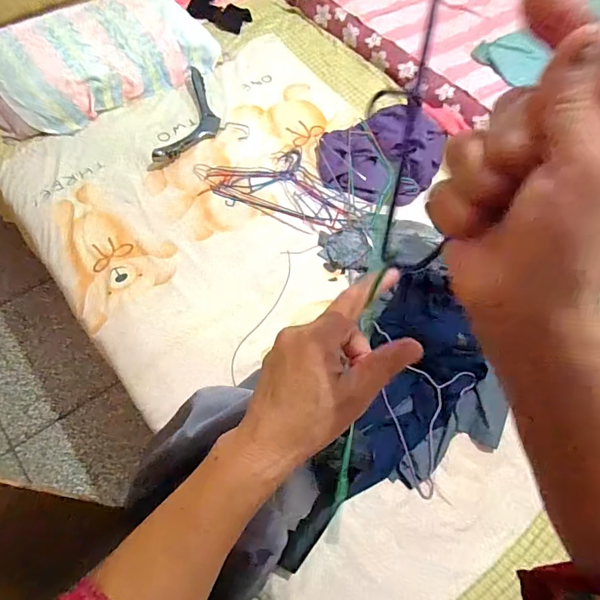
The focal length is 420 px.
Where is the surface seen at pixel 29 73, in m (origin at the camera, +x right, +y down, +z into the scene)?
(-0.744, -0.616, 1.129)

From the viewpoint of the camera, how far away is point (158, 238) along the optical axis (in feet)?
3.420

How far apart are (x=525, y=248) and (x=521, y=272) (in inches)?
0.42

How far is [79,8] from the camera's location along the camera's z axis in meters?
1.254

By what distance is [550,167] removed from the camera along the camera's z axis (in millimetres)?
180

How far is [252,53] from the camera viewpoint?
55.72 inches

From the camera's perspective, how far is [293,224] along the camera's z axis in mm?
1130

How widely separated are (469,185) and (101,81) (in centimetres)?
128.5

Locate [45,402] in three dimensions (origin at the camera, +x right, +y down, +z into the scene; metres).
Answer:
(-0.826, 0.333, 1.271)

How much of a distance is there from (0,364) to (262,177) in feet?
3.450

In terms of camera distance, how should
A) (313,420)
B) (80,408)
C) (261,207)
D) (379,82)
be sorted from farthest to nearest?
(379,82), (80,408), (261,207), (313,420)

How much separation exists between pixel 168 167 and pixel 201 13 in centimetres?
77.8

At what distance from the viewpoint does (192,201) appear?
1.110 m

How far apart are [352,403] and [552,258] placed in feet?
0.435

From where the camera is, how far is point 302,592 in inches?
27.53

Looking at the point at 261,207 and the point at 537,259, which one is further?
the point at 261,207

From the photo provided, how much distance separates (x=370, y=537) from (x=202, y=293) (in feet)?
2.055

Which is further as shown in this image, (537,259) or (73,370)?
(73,370)

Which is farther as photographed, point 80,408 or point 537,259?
point 80,408

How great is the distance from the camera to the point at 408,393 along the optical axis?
35.91 inches

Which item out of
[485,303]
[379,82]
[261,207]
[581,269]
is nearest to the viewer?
[581,269]

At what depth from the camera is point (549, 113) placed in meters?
0.183

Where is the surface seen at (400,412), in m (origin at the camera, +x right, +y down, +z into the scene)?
(0.205, 0.238, 0.902)
